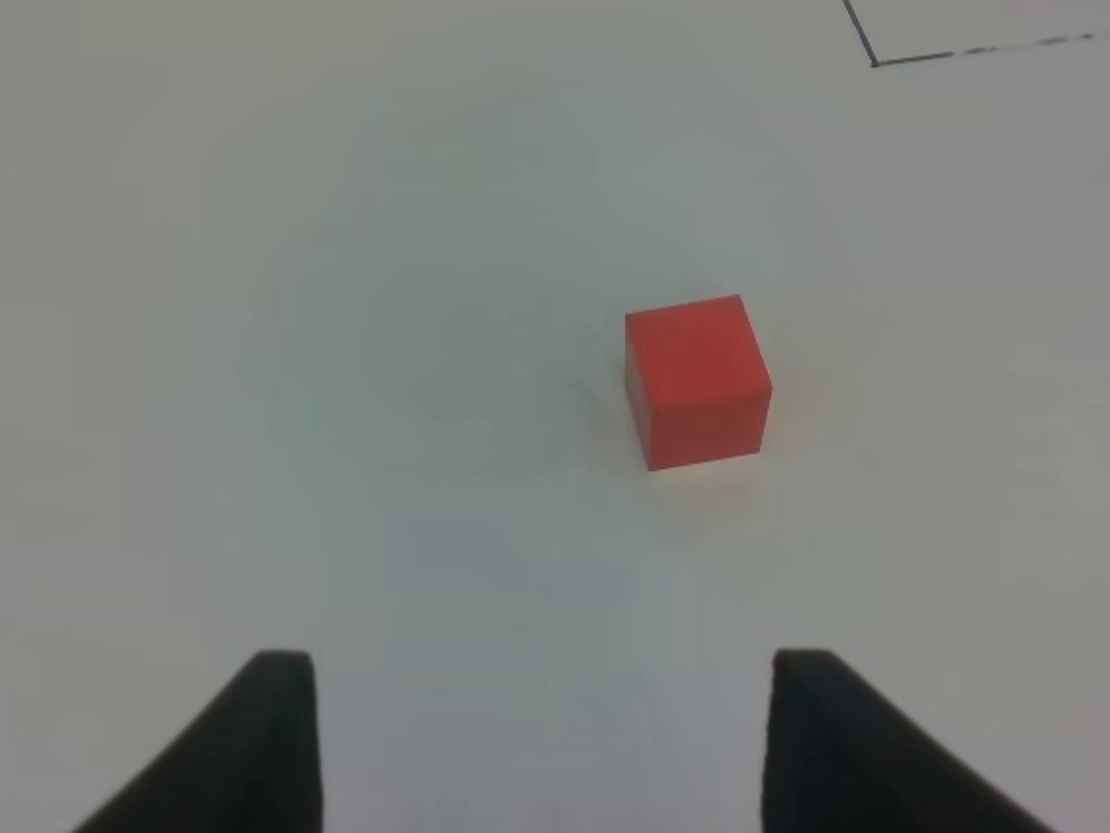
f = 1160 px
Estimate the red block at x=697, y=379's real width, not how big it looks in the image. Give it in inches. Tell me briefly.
The real width of the red block at x=697, y=379 is roughly 2 inches.
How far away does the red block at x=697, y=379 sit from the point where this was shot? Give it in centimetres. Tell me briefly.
In camera coordinates, the red block at x=697, y=379 has a depth of 36 centimetres.
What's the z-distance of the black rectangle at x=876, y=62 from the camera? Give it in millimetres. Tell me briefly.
From where the picture was taken, the black rectangle at x=876, y=62 is about 509 millimetres away.
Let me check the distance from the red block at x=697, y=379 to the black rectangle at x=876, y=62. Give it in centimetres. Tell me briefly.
distance from the red block at x=697, y=379 to the black rectangle at x=876, y=62 is roughly 23 centimetres
